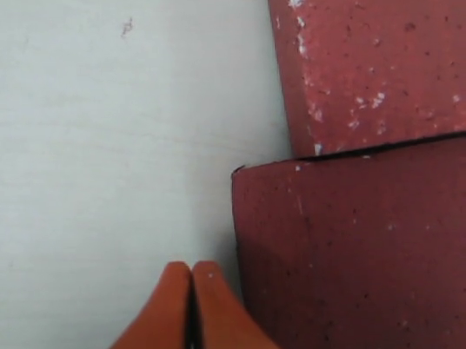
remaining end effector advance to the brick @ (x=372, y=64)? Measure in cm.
3.3 cm

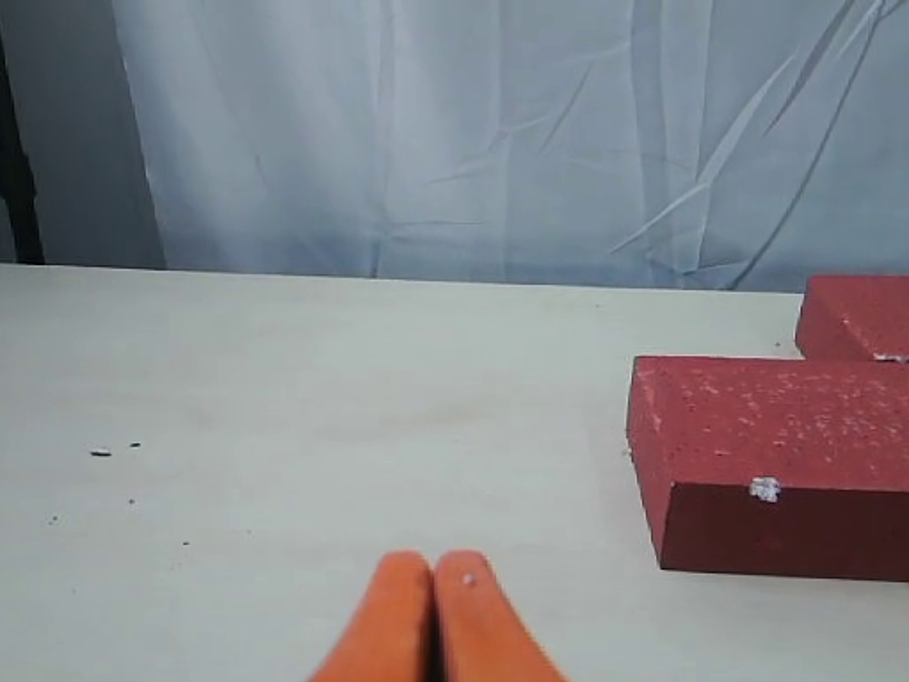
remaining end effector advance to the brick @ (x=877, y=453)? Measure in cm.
26.0 cm

